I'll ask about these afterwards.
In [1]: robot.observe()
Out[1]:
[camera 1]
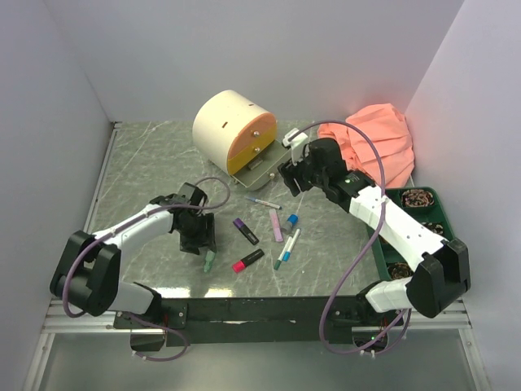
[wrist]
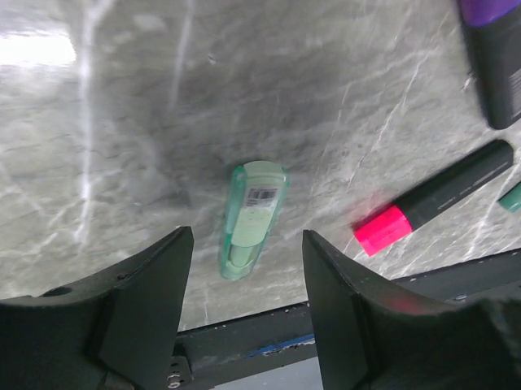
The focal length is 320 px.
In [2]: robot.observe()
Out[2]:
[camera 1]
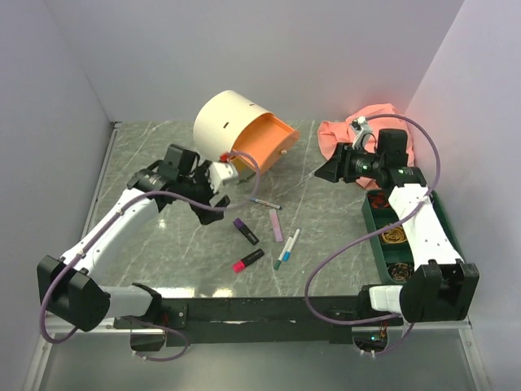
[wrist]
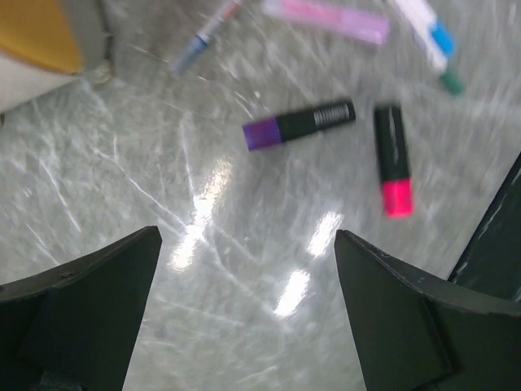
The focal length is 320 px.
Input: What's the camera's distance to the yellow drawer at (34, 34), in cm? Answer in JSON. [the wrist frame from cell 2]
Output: {"result_cm": 18.1}
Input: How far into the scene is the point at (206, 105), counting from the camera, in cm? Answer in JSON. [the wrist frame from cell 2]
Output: {"result_cm": 31.0}
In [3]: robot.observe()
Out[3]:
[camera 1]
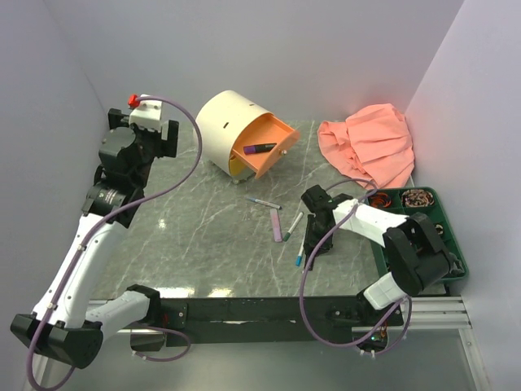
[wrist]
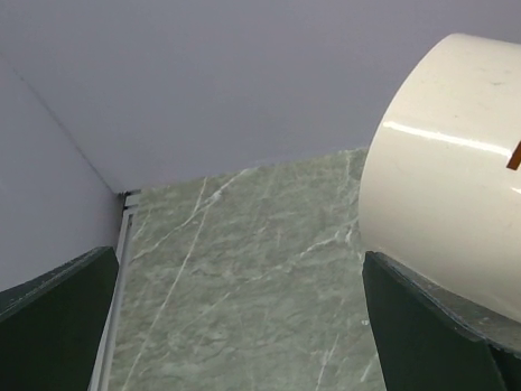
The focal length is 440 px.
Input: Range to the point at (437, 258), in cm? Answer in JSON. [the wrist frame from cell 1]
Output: {"result_cm": 28.1}
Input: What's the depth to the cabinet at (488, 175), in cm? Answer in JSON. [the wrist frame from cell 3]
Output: {"result_cm": 32.1}
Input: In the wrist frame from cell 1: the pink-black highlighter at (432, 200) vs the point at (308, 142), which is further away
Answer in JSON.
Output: {"result": "pink-black highlighter at (432, 200)"}
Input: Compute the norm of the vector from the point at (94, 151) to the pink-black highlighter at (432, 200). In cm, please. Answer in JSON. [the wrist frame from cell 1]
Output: {"result_cm": 18.4}
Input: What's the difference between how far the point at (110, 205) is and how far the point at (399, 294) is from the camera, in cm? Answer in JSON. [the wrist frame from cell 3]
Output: {"result_cm": 61.9}
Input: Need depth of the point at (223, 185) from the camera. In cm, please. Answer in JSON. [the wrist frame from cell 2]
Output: {"result_cm": 32.0}
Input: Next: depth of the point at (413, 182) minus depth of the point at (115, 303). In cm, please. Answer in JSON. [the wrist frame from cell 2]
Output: {"result_cm": 20.7}
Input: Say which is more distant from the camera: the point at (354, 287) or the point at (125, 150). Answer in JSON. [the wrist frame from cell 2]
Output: {"result": "point at (125, 150)"}
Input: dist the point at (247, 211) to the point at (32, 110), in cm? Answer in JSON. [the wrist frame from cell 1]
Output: {"result_cm": 9.4}
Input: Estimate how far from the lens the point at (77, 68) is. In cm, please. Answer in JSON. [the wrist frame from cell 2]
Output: {"result_cm": 21.6}
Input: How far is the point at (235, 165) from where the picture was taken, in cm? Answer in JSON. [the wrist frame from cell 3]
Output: {"result_cm": 70.5}
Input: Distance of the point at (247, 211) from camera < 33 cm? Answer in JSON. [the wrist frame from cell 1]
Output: {"result": true}
